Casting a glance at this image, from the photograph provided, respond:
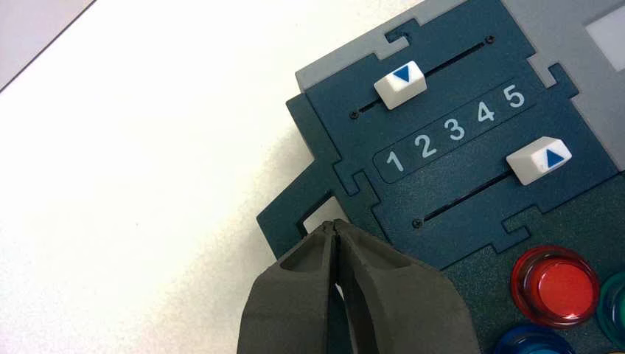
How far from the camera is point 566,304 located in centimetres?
12.4

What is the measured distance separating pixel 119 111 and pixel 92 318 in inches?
5.99

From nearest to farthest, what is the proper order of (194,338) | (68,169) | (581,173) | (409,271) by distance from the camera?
1. (409,271)
2. (581,173)
3. (194,338)
4. (68,169)

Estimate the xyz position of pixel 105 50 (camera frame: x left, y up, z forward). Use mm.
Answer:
(164, 101, 250)

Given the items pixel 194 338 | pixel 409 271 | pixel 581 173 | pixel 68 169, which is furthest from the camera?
pixel 68 169

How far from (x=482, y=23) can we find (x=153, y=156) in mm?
223

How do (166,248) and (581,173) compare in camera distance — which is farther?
(166,248)

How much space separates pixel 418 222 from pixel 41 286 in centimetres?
26.8

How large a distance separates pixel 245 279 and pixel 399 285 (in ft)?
0.537

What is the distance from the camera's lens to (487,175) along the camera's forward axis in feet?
0.460

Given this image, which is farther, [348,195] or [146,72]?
[146,72]

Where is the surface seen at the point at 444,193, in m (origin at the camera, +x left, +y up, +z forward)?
(-0.059, -0.007, 0.141)

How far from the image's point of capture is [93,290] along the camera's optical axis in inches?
8.94

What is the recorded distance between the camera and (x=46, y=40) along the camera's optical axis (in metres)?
0.253

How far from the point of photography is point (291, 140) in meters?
0.229

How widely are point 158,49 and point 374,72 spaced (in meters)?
0.185

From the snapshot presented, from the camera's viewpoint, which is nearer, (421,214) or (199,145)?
(421,214)

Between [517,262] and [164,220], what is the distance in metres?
0.215

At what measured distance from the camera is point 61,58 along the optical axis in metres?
0.252

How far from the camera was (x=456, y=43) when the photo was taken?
0.486 feet

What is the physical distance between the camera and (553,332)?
0.130 metres

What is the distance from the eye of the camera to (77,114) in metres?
0.245

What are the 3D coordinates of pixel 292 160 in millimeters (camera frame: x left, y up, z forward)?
(14, 13, 226)
